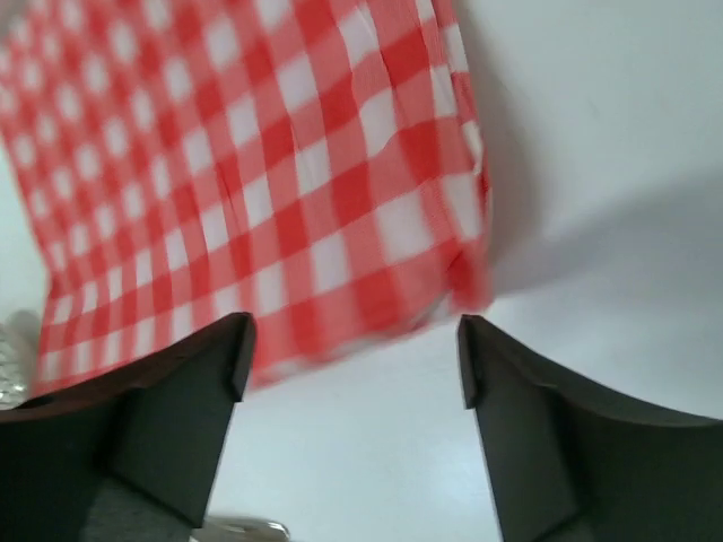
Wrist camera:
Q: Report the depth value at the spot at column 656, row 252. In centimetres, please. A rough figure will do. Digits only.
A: 21
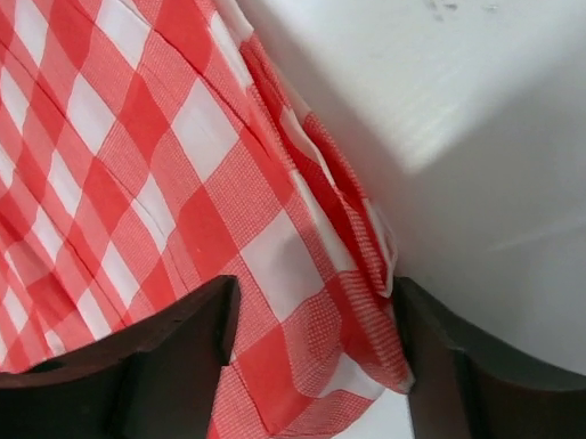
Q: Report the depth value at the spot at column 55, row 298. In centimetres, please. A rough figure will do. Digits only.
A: 28
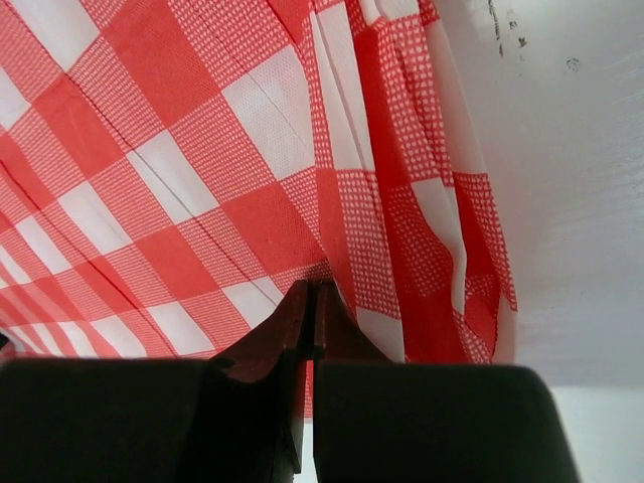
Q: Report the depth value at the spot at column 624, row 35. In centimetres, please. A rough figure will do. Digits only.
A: 7
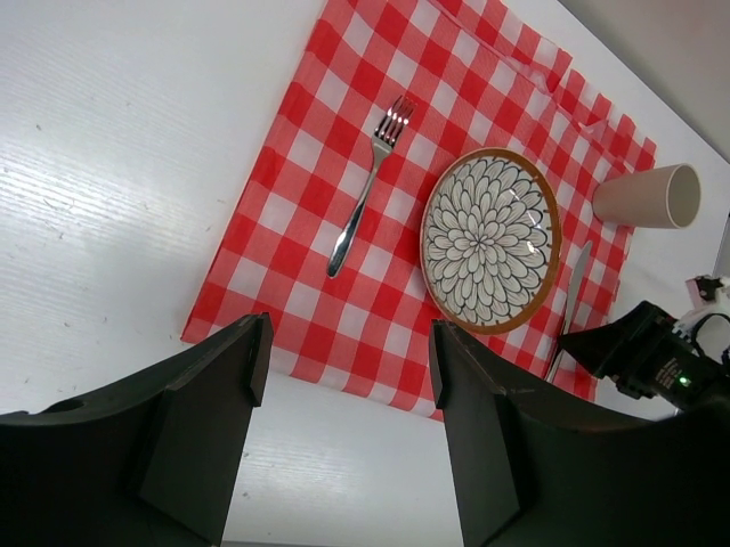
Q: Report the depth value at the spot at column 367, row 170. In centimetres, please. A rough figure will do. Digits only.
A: 45
